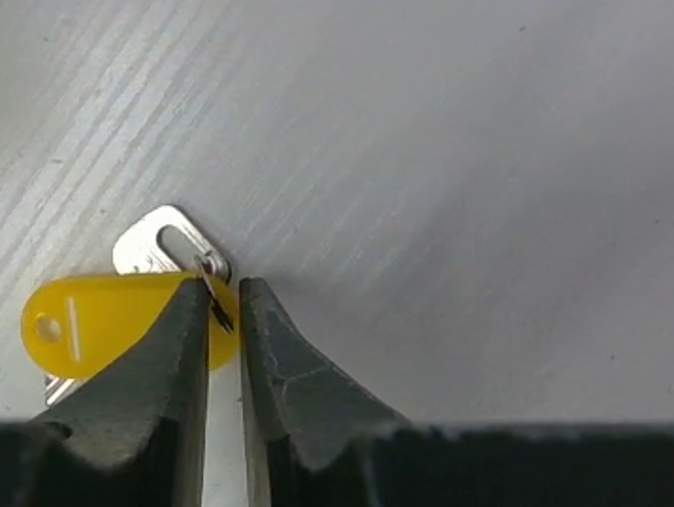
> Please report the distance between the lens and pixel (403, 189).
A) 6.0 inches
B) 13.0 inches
A)
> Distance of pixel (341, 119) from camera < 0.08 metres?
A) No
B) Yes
A)
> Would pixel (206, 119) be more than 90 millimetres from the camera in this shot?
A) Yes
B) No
A)
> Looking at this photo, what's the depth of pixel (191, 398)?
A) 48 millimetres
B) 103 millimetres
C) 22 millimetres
B)
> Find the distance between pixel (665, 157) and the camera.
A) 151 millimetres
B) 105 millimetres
A)
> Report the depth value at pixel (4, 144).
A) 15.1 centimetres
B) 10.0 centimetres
A)
